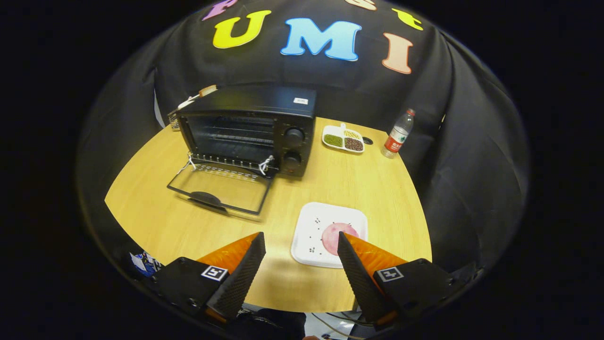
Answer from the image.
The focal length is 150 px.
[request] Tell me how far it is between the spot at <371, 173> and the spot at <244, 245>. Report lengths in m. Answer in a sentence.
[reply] The Euclidean distance from the spot at <371, 173> to the spot at <244, 245> measures 0.432m.
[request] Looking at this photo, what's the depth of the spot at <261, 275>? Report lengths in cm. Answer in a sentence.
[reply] The spot at <261, 275> sits 20.0cm from the camera.
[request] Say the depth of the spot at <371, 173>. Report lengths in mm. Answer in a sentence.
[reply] Along the camera's viewing axis, the spot at <371, 173> is 449mm out.
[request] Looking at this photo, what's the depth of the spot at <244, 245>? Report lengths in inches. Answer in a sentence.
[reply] The depth of the spot at <244, 245> is 4.2in.
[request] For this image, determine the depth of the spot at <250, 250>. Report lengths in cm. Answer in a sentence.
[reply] The distance from the camera to the spot at <250, 250> is 9.8cm.
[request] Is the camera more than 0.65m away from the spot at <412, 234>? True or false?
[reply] False.
